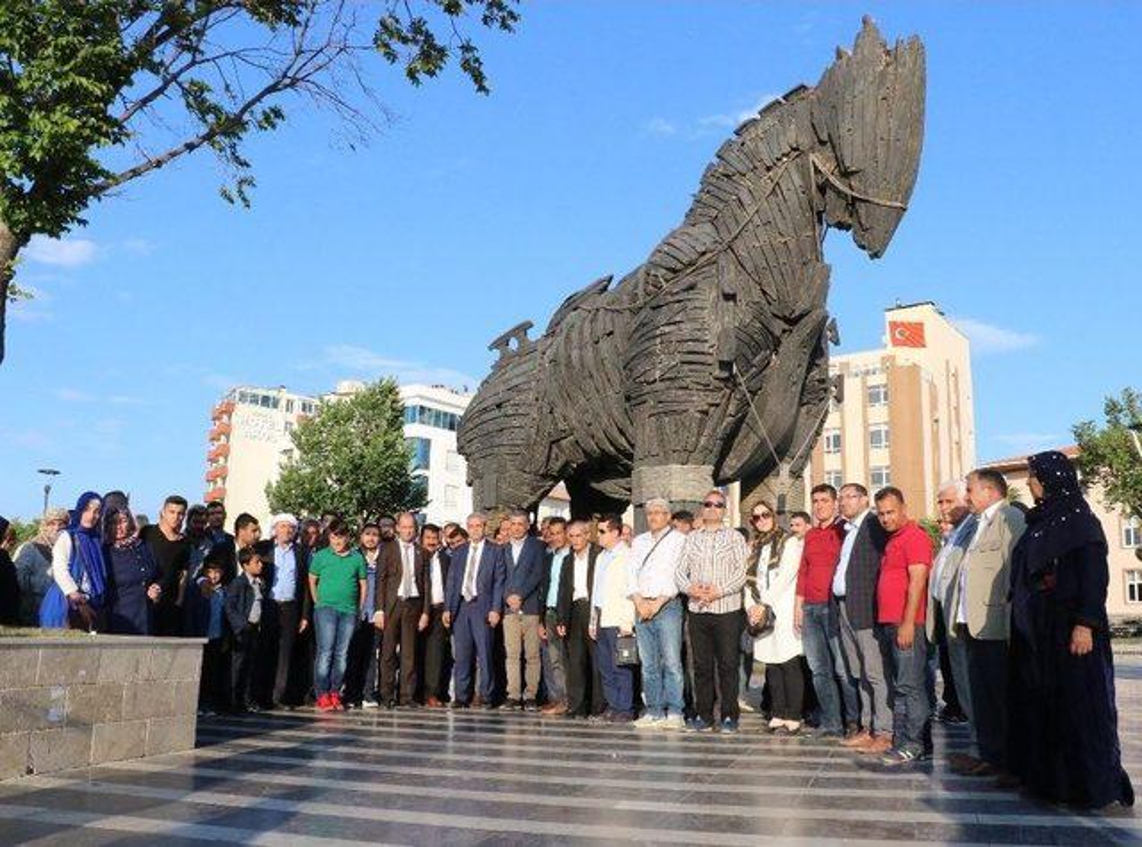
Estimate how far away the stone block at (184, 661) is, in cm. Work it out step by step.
Opposite edges: (186, 639), (186, 681)
Real size ≈ 28.9 cm
Size in the image = 681 - 639 = 42 px
Focal length ≈ 1070 px
Distance from the camera = focal length * real size / size in the image = 1070 * 28.9 / 42 = 736.3 cm
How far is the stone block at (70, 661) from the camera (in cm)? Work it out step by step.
Opposite edges: (37, 665), (97, 665)
Real size ≈ 35.4 cm
Size in the image = 97 - 37 = 60 px
Distance from the camera = focal length * real size / size in the image = 1070 * 35.4 / 60 = 631.3 cm
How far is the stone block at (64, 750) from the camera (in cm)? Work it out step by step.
Opposite edges: (28, 752), (91, 752)
Real size ≈ 36.8 cm
Size in the image = 91 - 28 = 63 px
Distance from the camera = focal length * real size / size in the image = 1070 * 36.8 / 63 = 625.0 cm
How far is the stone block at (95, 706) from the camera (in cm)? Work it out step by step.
Opposite edges: (68, 700), (124, 700)
Real size ≈ 34.4 cm
Size in the image = 124 - 68 = 56 px
Distance from the camera = focal length * real size / size in the image = 1070 * 34.4 / 56 = 657.3 cm
